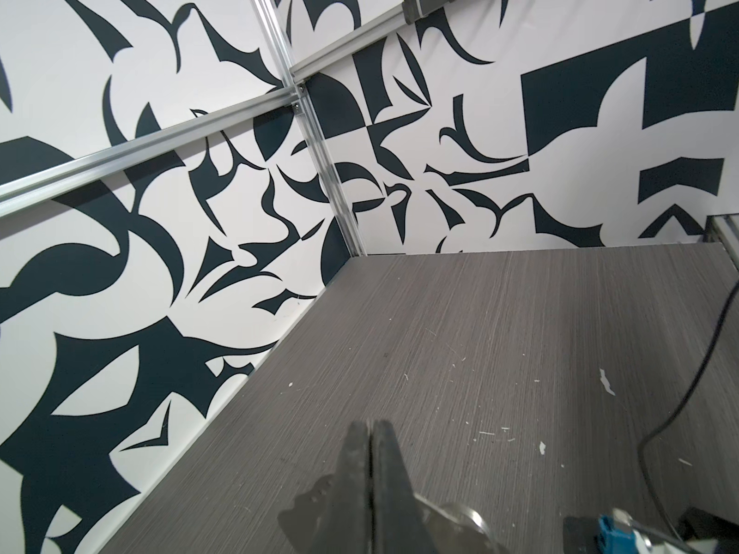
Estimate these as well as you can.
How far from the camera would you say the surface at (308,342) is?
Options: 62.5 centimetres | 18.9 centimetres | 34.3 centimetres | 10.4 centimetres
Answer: 62.5 centimetres
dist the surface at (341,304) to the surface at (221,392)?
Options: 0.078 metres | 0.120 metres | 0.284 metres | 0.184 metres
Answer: 0.284 metres
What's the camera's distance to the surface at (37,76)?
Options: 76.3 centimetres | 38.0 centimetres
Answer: 38.0 centimetres
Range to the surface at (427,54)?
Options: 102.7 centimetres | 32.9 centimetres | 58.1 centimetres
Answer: 58.1 centimetres
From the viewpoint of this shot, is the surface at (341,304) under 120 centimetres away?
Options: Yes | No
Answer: Yes
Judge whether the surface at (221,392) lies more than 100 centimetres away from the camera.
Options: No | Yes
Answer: No
